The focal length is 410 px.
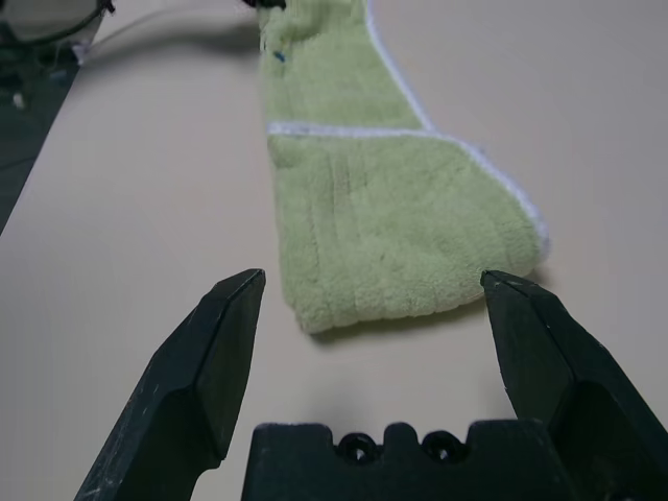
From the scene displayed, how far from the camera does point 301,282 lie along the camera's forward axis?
197 millimetres

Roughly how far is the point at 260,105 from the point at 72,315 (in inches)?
7.96

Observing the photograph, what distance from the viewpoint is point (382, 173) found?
23.8 cm

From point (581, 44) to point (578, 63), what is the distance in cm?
4.1

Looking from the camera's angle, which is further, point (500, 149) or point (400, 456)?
point (500, 149)

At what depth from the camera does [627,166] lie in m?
0.267

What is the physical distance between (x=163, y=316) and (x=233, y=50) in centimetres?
29.0

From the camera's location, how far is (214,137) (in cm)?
29.4

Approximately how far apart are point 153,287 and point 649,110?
368 millimetres

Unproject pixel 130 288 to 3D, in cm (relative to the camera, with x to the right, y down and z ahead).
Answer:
(-10.0, 1.8, 21.0)

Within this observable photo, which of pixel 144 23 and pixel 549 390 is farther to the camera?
pixel 144 23

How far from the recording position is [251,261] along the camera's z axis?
0.221 m

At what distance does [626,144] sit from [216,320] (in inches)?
12.27

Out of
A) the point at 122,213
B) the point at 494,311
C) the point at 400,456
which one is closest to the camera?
the point at 400,456

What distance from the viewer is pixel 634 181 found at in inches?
10.14

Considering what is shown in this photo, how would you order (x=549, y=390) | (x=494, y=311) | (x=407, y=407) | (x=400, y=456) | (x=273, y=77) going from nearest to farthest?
1. (x=400, y=456)
2. (x=549, y=390)
3. (x=494, y=311)
4. (x=407, y=407)
5. (x=273, y=77)

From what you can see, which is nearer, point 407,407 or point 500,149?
point 407,407

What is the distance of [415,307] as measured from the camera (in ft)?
0.609

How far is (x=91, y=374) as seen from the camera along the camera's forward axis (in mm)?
181

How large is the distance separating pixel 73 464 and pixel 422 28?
43.6cm

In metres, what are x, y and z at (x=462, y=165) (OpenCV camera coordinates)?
(0.073, -0.048, 0.224)

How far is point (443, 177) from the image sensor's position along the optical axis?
22.4cm

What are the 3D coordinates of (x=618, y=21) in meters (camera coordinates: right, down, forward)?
(0.291, -0.234, 0.411)
